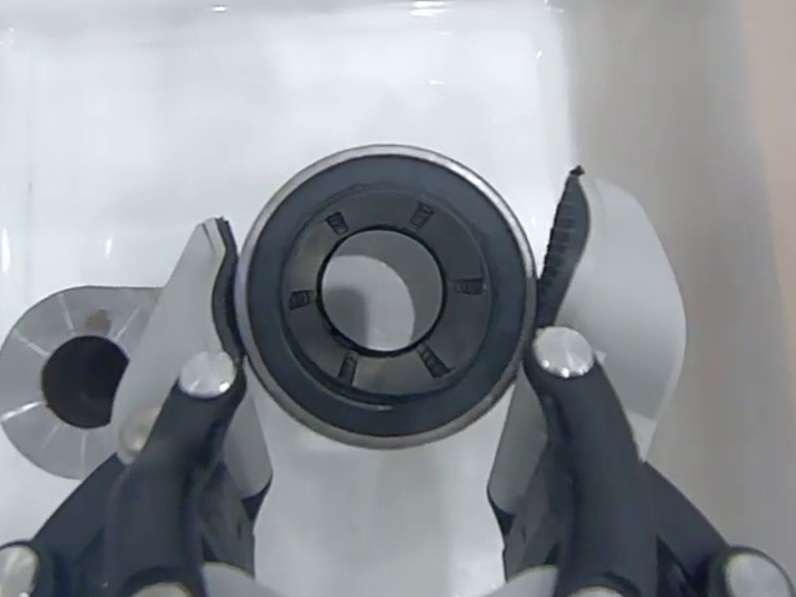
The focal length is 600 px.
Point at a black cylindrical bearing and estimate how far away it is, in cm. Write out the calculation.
Pixel: (424, 389)
Endpoints: (236, 296), (534, 296)
Span in pixels = 534 − 236 = 298 px
Actual span ≈ 4.9 cm
Distance = focal length × actual span / span in pixels = 600 × 4.9 / 298 = 9.9 cm
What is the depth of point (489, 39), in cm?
17.9
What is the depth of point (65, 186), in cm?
17.1
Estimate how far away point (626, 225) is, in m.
0.102
